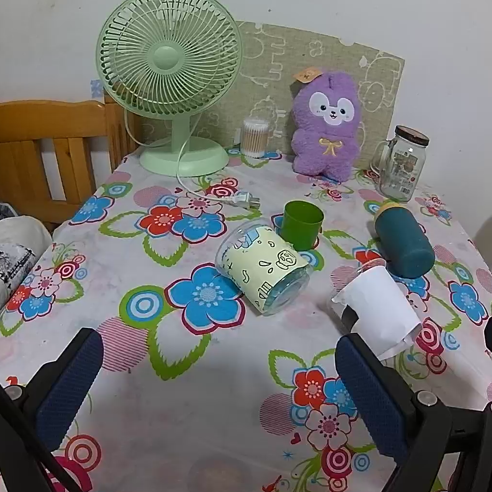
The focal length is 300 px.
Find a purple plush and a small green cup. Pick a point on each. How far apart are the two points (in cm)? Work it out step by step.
Purple plush: at (328, 111), depth ≈ 48.9 cm
Small green cup: at (301, 226), depth ≈ 35.3 cm
Gap in the image plane ≈ 25.5 cm
Depth gap = 48.9 - 35.3 = 13.6 cm
Distance = √(gap in the image plane² + depth gap²) = √(25.5² + 13.6²) = 28.9 cm
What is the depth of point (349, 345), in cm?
10.0
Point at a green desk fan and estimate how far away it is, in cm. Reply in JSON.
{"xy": [169, 48], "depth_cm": 33.5}
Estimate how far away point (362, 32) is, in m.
0.44
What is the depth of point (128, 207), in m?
0.43
